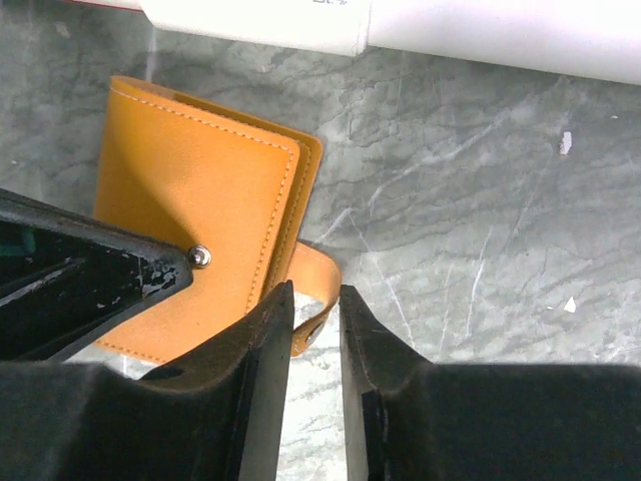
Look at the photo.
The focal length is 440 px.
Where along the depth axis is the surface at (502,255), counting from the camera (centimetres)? Approximately 17.1 cm.
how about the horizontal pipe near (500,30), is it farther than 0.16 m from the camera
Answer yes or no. No.
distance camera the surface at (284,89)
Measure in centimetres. 15.9 cm.
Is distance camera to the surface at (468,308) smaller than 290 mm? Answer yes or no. Yes.
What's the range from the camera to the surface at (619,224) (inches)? It's 6.4 in away.
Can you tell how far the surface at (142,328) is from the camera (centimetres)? It's about 17.2 cm away.
